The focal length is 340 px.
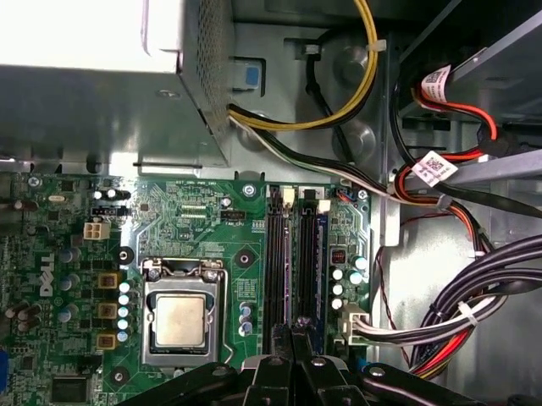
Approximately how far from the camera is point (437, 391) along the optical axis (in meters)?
0.088

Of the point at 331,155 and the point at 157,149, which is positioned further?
the point at 331,155

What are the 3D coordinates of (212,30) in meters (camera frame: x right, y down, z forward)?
(-0.020, -0.062, 0.118)

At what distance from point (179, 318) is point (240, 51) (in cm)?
17.8

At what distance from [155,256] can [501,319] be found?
0.245m

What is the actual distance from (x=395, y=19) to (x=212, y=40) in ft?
0.483

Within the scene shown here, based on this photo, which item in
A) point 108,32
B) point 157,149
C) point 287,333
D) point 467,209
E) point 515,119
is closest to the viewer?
point 108,32

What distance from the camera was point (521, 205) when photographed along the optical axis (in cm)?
15.2

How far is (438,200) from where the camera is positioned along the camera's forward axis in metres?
0.188

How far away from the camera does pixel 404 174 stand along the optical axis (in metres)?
0.189

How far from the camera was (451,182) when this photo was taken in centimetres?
14.8

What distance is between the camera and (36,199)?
8.12 inches

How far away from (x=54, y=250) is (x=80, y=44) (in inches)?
6.93

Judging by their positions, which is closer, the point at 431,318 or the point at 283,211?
the point at 431,318

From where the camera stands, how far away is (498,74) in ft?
0.495

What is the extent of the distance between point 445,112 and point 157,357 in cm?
23.5

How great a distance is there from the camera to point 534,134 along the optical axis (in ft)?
0.749

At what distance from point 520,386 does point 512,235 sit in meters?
0.142

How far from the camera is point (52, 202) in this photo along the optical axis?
0.678 feet

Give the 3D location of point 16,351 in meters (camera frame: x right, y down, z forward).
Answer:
(-0.155, 0.088, 0.203)

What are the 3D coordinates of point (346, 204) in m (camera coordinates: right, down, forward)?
(0.049, -0.002, 0.216)

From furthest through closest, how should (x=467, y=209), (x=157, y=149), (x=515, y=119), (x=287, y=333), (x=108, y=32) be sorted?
(x=515, y=119), (x=467, y=209), (x=157, y=149), (x=287, y=333), (x=108, y=32)
